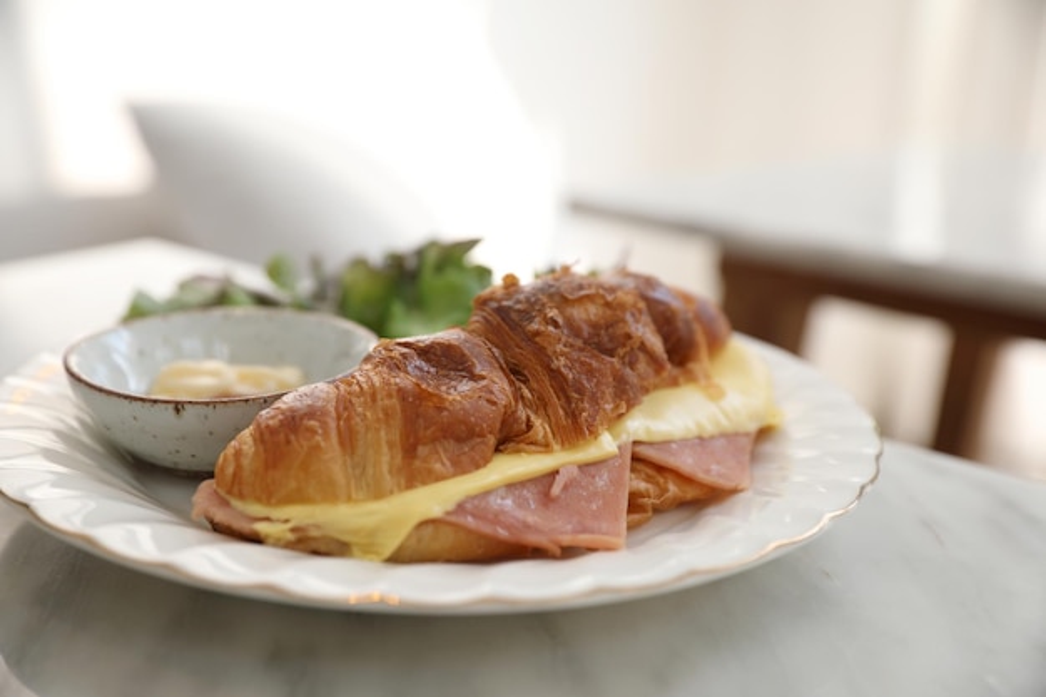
Does the croissant sandwich measure wider than 3.8 centimetres across?
yes
What's the spatial distance between the melted cheese slice near 640,422 and the croissant sandwich near 505,430? Round it. Say it as you would aloud.
five centimetres
Of the small ceramic bowl and the croissant sandwich, which lies nearer to the camera?
the croissant sandwich
